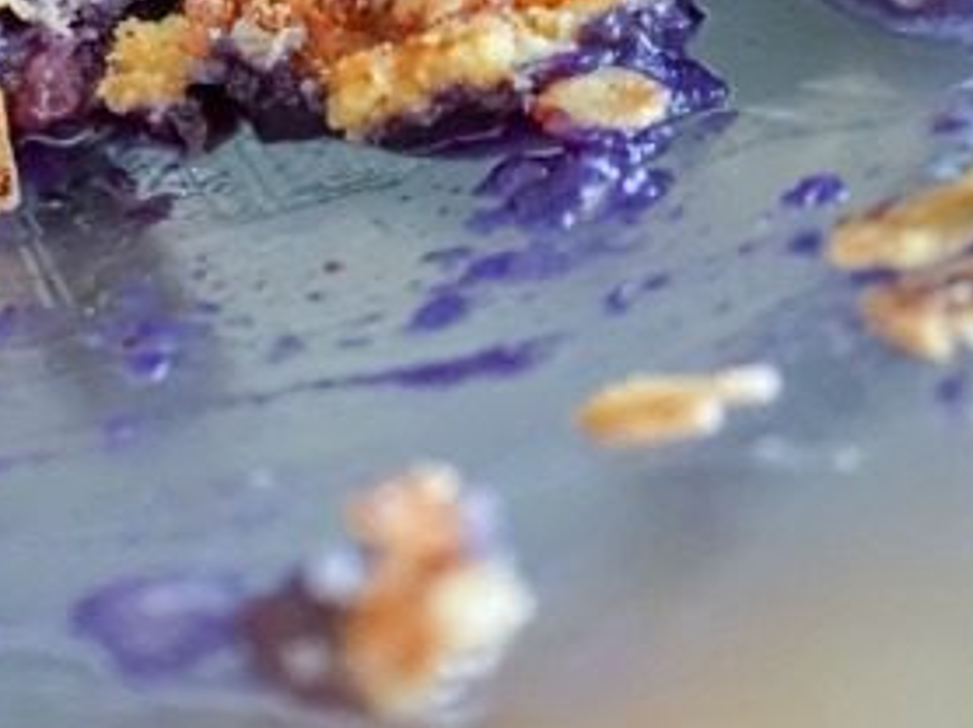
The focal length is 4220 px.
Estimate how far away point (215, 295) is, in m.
0.219
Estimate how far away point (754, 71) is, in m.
0.223
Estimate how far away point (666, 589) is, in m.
0.197
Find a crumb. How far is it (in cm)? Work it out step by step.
Pixel: (397, 603)
Endpoints: (281, 684), (491, 537)
Size in pixels = sqrt((491 - 281)^2 + (684 - 537)^2) = 256 px
Physical size ≈ 1.2 cm
Depth = focal length * physical size / size in pixels = 4220 * 1.2 / 256 = 19.8 cm
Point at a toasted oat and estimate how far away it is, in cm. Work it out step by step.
Pixel: (673, 404)
Endpoints: (579, 425), (782, 383)
Size in pixels = sqrt((782 - 579)^2 + (425 - 383)^2) = 207 px
Physical size ≈ 1.0 cm
Depth = focal length * physical size / size in pixels = 4220 * 1.0 / 207 = 20.4 cm
